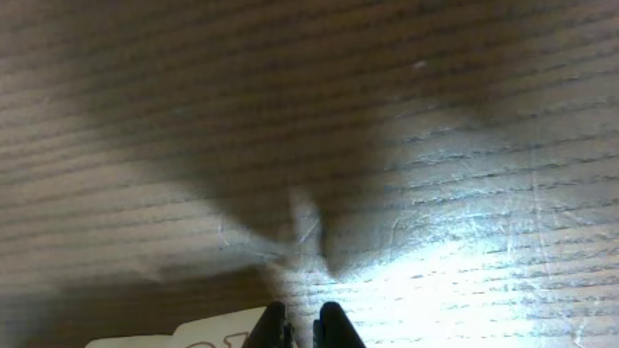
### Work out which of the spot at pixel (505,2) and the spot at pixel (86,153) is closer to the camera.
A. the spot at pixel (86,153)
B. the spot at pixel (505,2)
B

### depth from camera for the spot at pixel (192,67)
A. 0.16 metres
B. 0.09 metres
B

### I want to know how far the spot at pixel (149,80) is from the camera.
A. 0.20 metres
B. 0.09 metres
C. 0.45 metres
B

